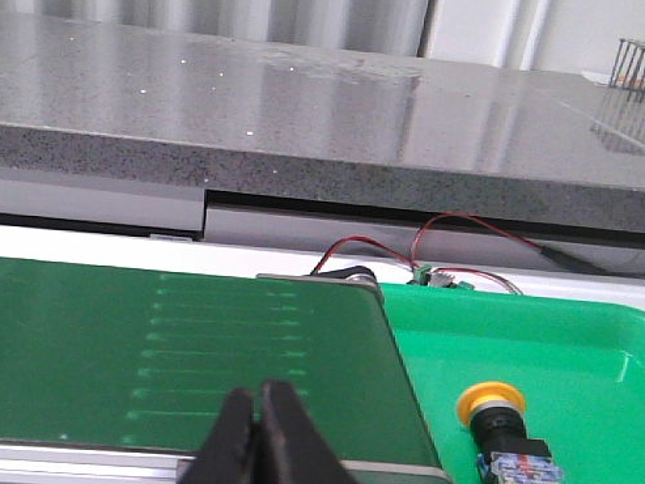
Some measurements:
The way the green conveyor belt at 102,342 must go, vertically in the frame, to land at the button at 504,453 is down.
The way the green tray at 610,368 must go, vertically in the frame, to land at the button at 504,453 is down.
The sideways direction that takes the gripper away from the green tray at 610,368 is left.
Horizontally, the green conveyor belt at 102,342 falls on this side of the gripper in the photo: left
